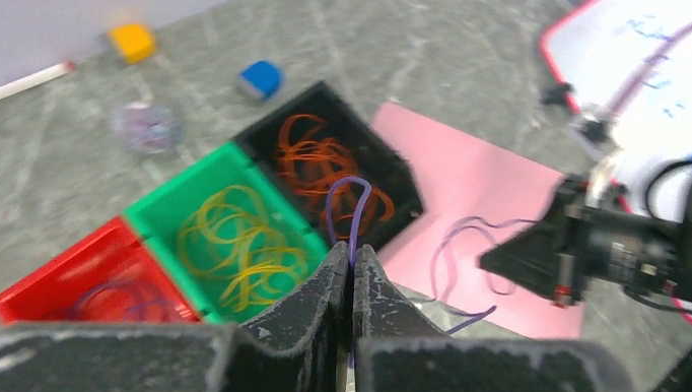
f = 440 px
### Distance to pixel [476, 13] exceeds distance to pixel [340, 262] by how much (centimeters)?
52.7 centimetres

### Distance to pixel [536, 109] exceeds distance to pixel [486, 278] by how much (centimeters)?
9.6 centimetres

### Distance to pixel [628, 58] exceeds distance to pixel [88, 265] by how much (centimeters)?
9.9 centimetres

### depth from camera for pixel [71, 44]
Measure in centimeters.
54.2 centimetres

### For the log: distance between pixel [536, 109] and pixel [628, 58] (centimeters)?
12.3 centimetres

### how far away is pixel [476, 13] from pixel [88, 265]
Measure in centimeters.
59.6 centimetres

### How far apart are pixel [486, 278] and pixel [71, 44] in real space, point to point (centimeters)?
56.3 centimetres

